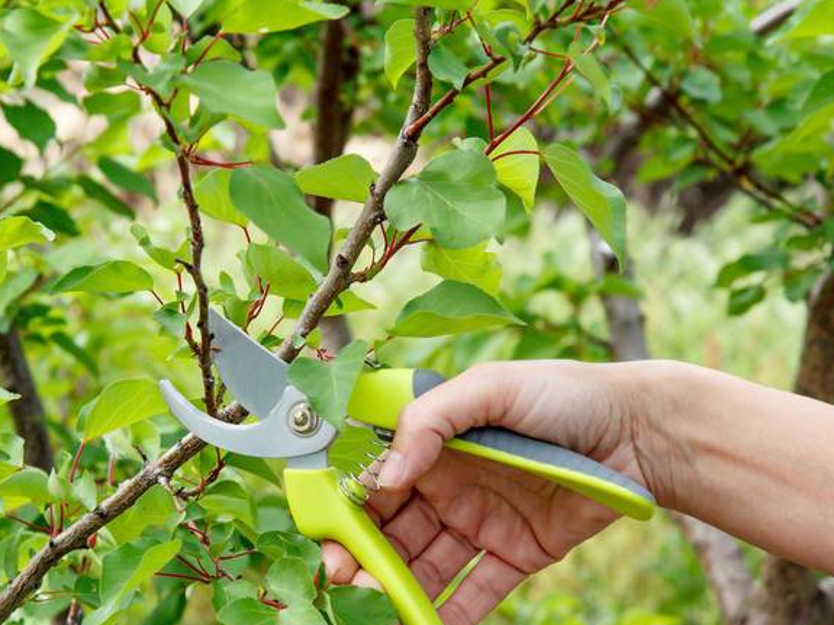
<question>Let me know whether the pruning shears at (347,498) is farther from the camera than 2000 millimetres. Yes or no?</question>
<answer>No</answer>
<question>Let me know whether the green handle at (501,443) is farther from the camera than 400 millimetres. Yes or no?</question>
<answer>Yes</answer>
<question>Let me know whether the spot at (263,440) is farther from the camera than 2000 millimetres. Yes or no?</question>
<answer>No</answer>
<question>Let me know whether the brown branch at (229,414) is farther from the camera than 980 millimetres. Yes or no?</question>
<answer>No</answer>
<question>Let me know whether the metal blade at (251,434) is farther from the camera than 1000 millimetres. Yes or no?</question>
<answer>No</answer>
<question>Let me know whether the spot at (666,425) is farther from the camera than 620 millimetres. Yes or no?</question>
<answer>Yes</answer>
